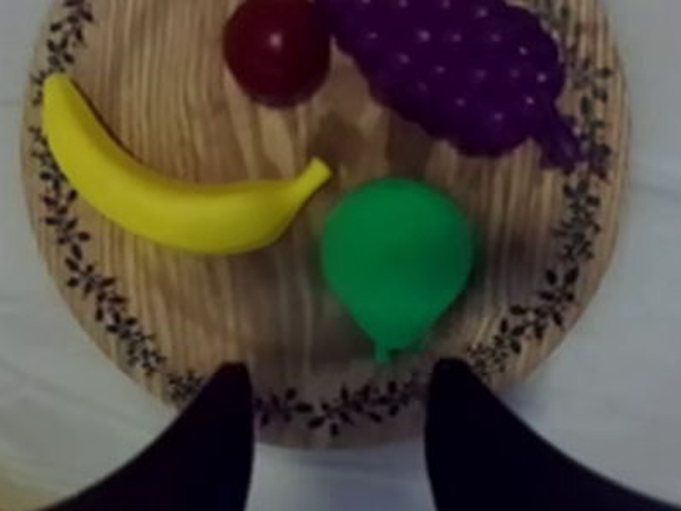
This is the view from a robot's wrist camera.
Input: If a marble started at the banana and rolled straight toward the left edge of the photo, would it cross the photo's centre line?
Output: No.
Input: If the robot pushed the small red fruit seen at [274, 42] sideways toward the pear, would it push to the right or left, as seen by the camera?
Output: Right.
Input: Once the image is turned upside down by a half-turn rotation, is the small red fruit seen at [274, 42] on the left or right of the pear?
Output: Right.
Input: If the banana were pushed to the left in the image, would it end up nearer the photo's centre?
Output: No.
